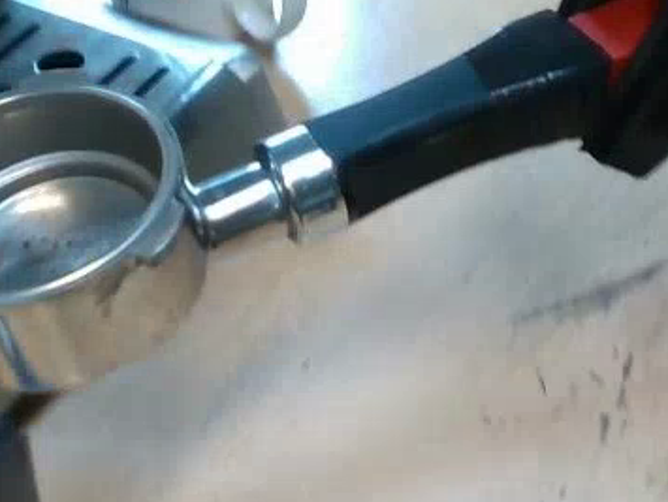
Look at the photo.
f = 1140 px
Input: Taking 30 inches as the threshold, is the pale wooden table near (x=565, y=380) beyond it from the camera?
Output: Nope
Input: Distance of the metal holder near (x=47, y=239) from the lens? Give it in inches.
Output: 10.2 inches
Input: Seen from the camera, which is farther off, point (x=524, y=93) or point (x=183, y=444)?
Output: Point (x=183, y=444)
Input: ok so point (x=352, y=32) and point (x=646, y=31), which one is further away from the camera in this shot
Output: Point (x=352, y=32)
Input: what's the real distance point (x=2, y=78) to the metal holder near (x=47, y=239)
Give it in inches.
Output: 8.3 inches
Input: From where this photo was taken, how far away is point (x=151, y=224)? Give it in inches.
Output: 9.2 inches
